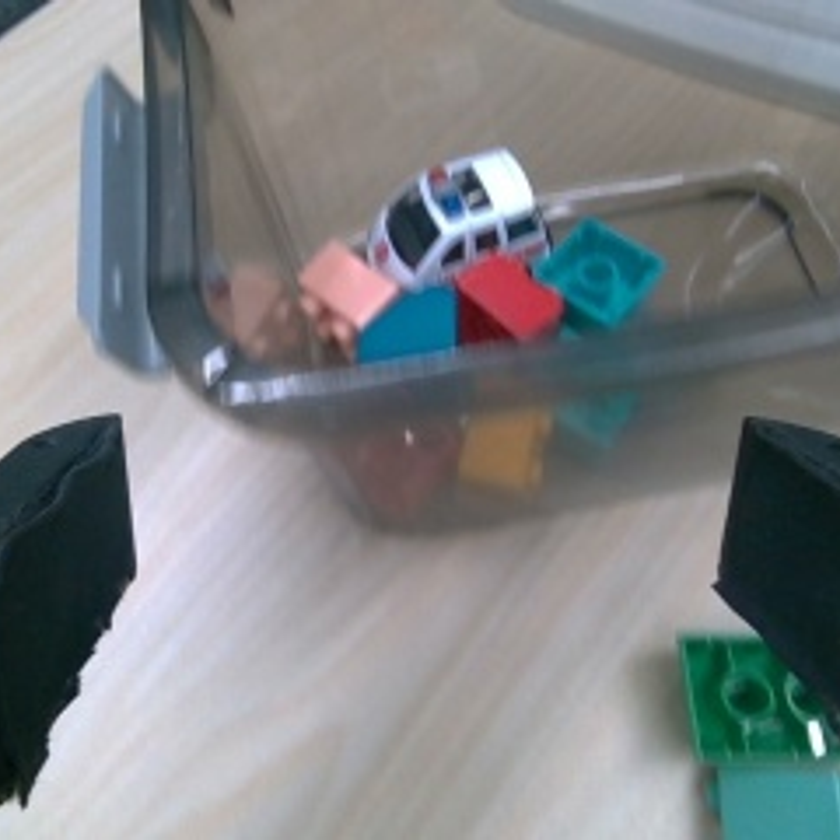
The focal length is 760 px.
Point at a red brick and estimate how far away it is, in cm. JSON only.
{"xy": [512, 306], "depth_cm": 24.3}
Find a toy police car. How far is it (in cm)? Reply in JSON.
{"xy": [460, 208], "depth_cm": 25.3}
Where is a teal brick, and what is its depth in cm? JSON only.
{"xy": [600, 267], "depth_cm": 26.0}
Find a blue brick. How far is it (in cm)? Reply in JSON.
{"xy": [414, 323], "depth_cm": 24.5}
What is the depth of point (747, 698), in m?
0.20
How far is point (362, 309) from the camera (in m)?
0.25
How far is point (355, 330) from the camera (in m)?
0.25
